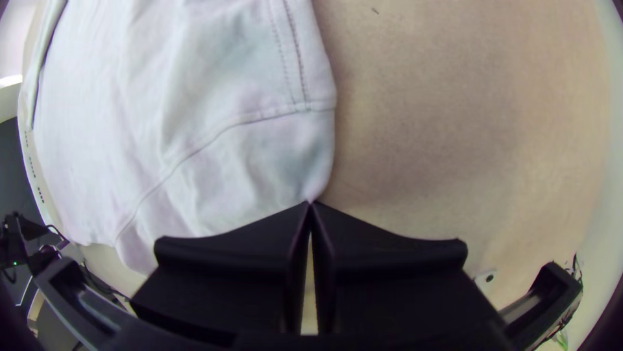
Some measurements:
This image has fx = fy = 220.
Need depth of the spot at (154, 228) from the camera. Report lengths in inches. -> 5.0
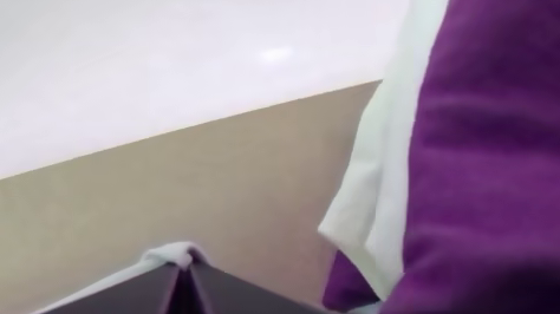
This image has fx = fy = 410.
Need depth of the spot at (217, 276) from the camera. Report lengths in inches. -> 3.2
